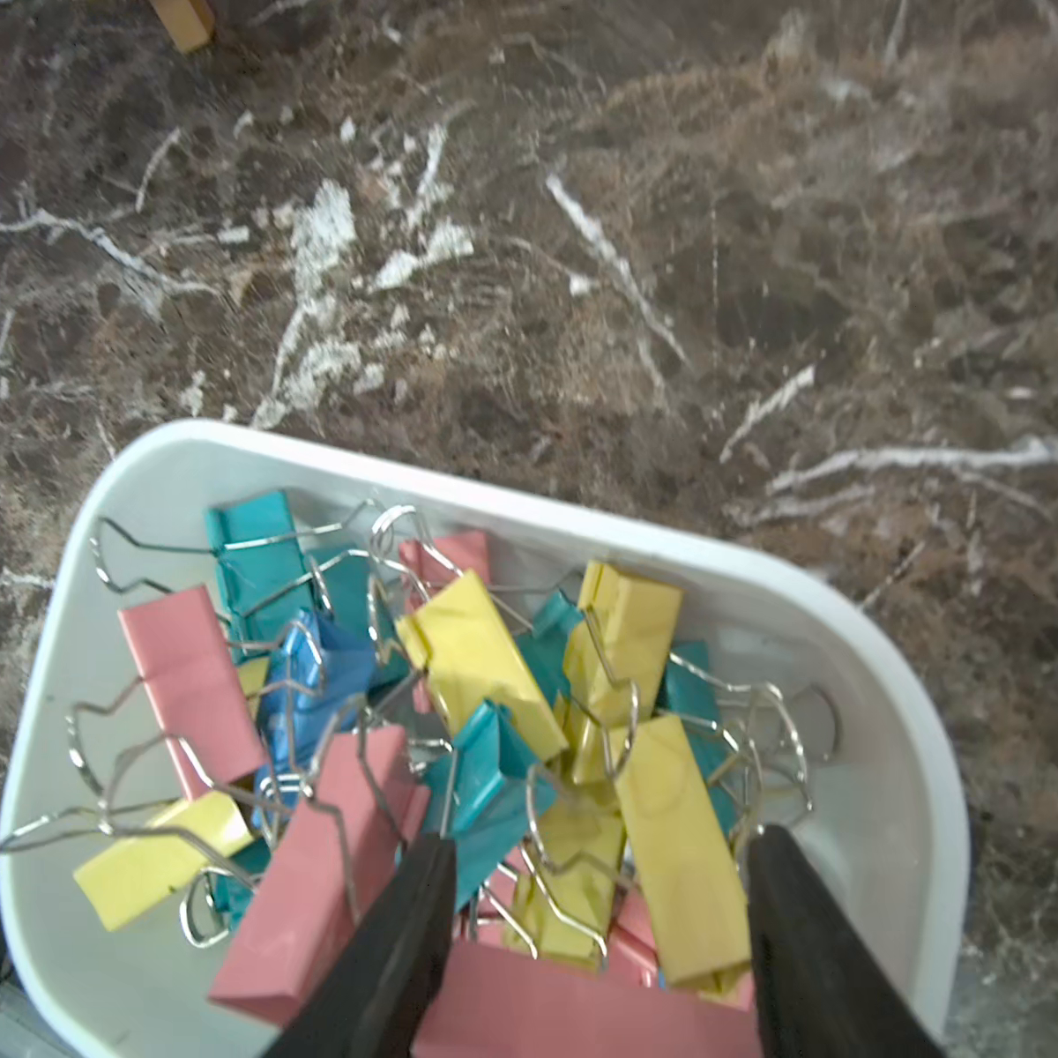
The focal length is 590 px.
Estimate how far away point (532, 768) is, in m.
0.141
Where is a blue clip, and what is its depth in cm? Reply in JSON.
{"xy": [486, 824], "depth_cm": 13.7}
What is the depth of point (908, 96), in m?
0.181
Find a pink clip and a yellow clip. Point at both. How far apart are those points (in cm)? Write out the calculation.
Pink clip: pixel (175, 637), depth ≈ 15.5 cm
Yellow clip: pixel (668, 857), depth ≈ 11.5 cm
Difference in the image plane ≈ 12.8 cm
Depth difference = 15.5 - 11.5 = 4.0 cm
Distance = √(difference in the image plane² + depth difference²) = √(12.8² + 4.0²) = 13.4 cm
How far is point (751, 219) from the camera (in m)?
0.192
